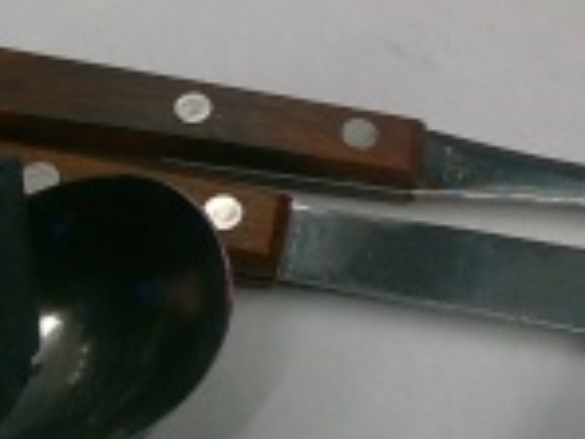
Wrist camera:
(1) I'm wondering how far the surface at (x=385, y=120) is from the knife at (x=559, y=298). Give it in cm. Round it.
Solution: 4 cm
(2) What's the distance from my viewpoint to the knife at (x=559, y=298) in cm? Round it.
Solution: 13 cm
(3) What's the camera's distance to the surface at (x=266, y=160) in cm? Round it.
Solution: 14 cm
(4) Give me the range from the camera to the surface at (x=250, y=243). Give it in cm. Round it.
Solution: 13 cm
(5) Could you estimate how far the surface at (x=33, y=120) is from the camera in cm? Round it.
Solution: 13 cm
(6) Less than 30 cm from the camera: is that where the surface at (x=385, y=120) is?
Solution: Yes
(7) Is the surface at (x=65, y=393) less than 20 cm out from the lens?
Solution: Yes
